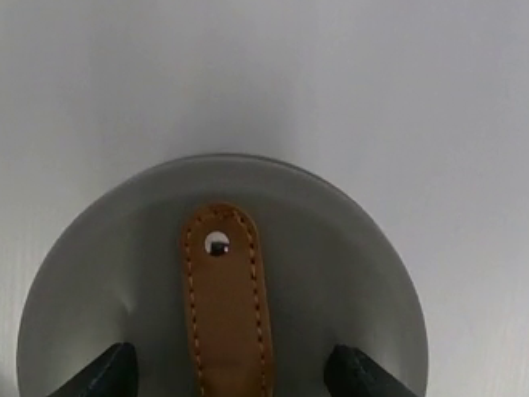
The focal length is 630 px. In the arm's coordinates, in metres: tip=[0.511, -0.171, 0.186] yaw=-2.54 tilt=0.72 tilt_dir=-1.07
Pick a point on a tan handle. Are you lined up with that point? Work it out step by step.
Tan handle: pixel (222, 269)
Going straight down, the gripper lands at: (239, 363)
Offset right in the picture ≈ -0.004 m
Offset up in the picture ≈ 0.023 m
Picture right, in the arm's axes = (cos(yaw), sin(yaw)) = (cos(-2.54), sin(-2.54)) = (-0.824, -0.566)
Picture up, in the arm's axes = (-sin(yaw), cos(yaw)) = (0.566, -0.824)
Move = offset right * picture right + offset up * picture up = -0.004 * (-0.824, -0.566) + 0.023 * (0.566, -0.824) = (0.016, -0.017) m
New position = tip + move = (0.511, -0.171) + (0.016, -0.017) = (0.527, -0.188) m
Distance to move = sqrt(0.016^2 + (-0.017)^2) = 0.023 m
Lined up (within 0.02 m)? 0.023 >= 0.02, so no
